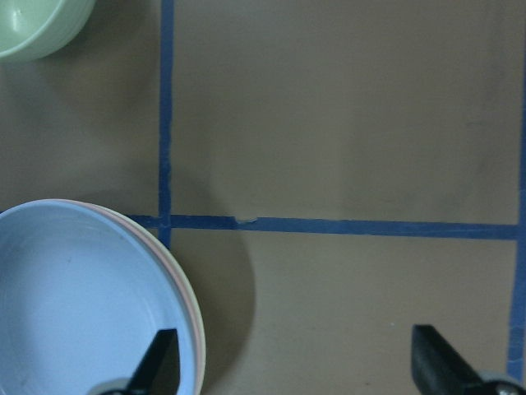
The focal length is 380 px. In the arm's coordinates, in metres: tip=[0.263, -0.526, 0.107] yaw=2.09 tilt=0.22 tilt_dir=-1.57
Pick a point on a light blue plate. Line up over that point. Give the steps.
Light blue plate: at (88, 295)
Going straight down, the gripper lands at: (312, 283)
Error right in the image ≈ -0.171 m
Error up in the image ≈ -0.012 m
Image right, in the arm's axes = (cos(yaw), sin(yaw)) = (cos(2.09), sin(2.09)) = (-0.496, 0.868)
Image up, in the arm's axes = (-sin(yaw), cos(yaw)) = (-0.868, -0.496)
Move = error right × image right + error up × image up = -0.171 × (-0.496, 0.868) + (-0.012) × (-0.868, -0.496) = (0.095, -0.142) m
New position = tip + move = (0.263, -0.526) + (0.095, -0.142) = (0.358, -0.668) m
Distance to move = √(0.095² + (-0.142)²) = 0.171 m
Lined up to begin with (within 0.02 m)? 0.171 ≥ 0.02, so no
